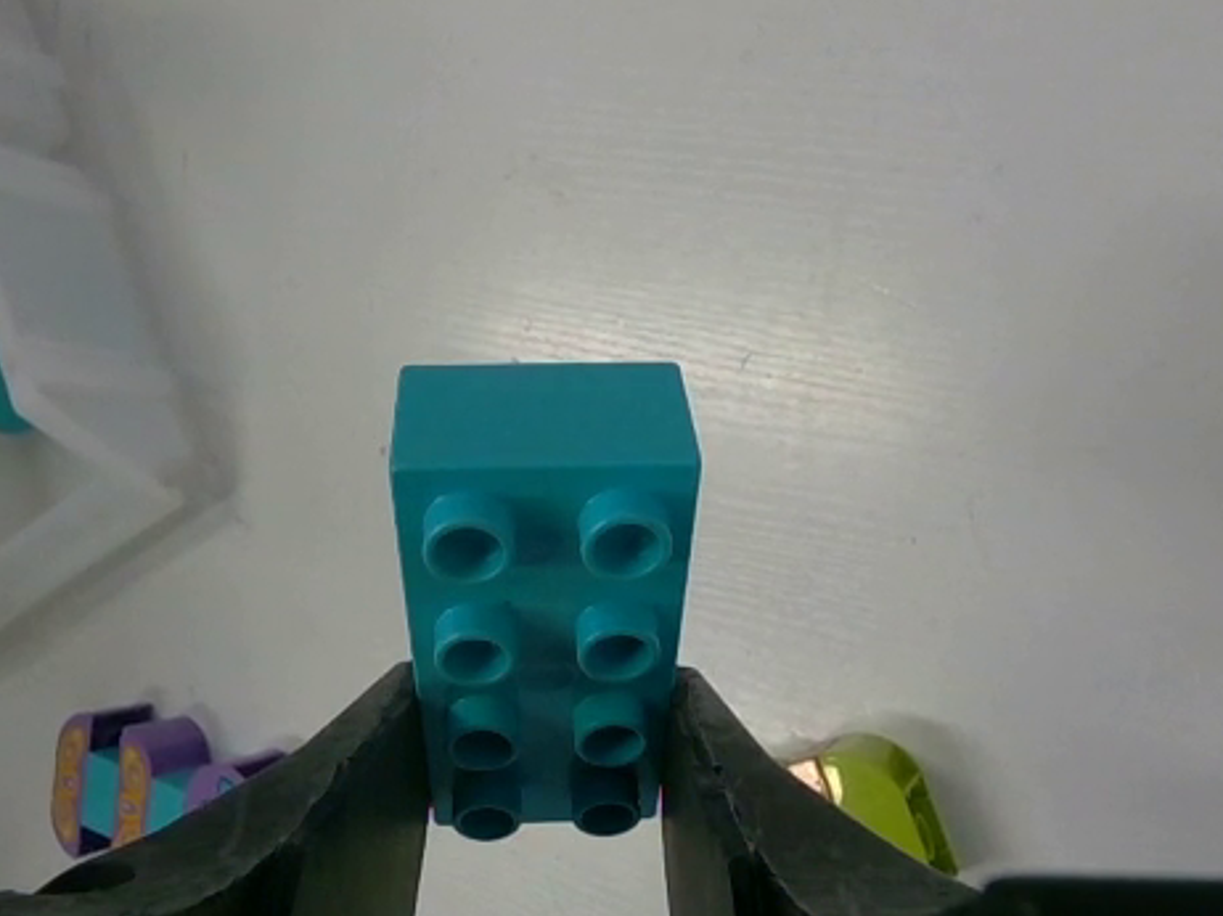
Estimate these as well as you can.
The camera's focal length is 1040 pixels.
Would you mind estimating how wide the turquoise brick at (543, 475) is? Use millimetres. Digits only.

31

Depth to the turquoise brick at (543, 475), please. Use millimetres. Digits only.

107

